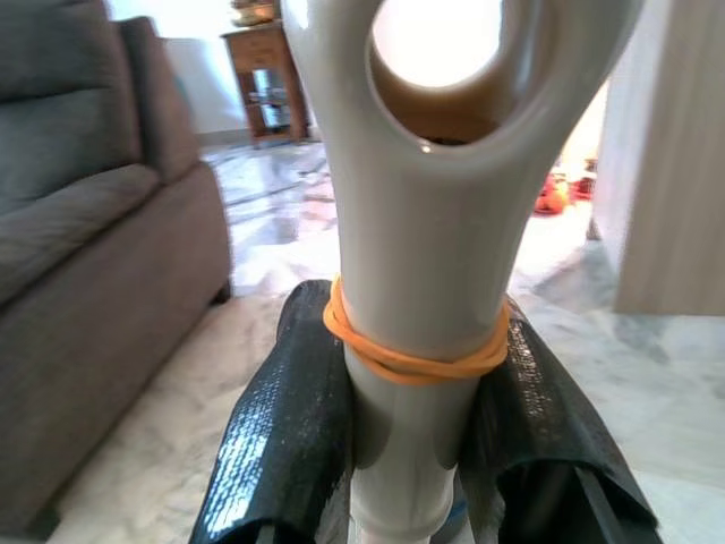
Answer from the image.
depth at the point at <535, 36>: 6.4 cm
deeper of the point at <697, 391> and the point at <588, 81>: the point at <697, 391>
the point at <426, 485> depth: 8.2 cm
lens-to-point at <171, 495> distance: 96.3 cm
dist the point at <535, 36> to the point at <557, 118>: 1.4 cm
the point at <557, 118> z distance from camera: 7.3 cm
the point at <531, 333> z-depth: 8.0 cm
